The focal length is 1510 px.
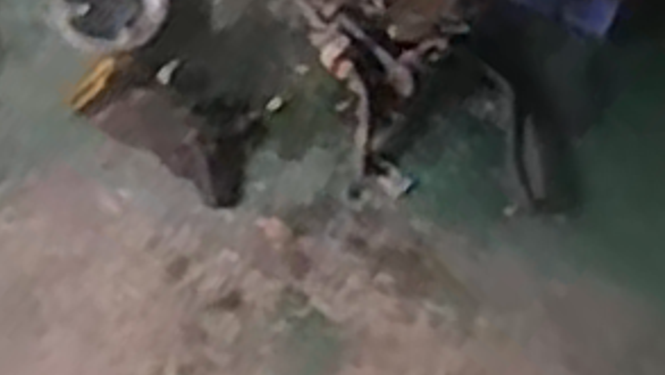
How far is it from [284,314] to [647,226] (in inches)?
15.78

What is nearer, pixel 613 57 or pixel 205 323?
pixel 205 323

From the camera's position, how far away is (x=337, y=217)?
1.53 meters

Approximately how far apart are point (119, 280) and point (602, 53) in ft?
1.84

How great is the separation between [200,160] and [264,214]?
8.5 cm

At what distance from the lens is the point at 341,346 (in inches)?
56.47

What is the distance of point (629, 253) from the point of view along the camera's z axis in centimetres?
156.9

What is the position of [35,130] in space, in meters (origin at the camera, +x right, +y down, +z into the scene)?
(-0.303, -0.058, 1.523)

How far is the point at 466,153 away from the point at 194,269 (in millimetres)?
310

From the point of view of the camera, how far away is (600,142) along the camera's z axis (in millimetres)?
1599

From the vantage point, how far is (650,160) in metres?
1.58

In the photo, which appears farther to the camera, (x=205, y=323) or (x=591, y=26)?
(x=591, y=26)

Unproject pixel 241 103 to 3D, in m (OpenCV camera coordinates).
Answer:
(-0.094, -0.087, 1.556)

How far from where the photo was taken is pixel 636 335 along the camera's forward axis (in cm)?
147.3

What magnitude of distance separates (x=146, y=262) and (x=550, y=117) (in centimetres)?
46.0

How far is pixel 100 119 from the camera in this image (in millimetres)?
1532

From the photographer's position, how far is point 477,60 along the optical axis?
63.69 inches

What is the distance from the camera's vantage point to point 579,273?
4.932 ft

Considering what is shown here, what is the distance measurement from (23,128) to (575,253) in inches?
22.50

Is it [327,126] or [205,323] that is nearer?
[205,323]

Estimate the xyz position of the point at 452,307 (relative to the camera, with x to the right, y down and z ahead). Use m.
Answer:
(0.118, 0.117, 1.490)
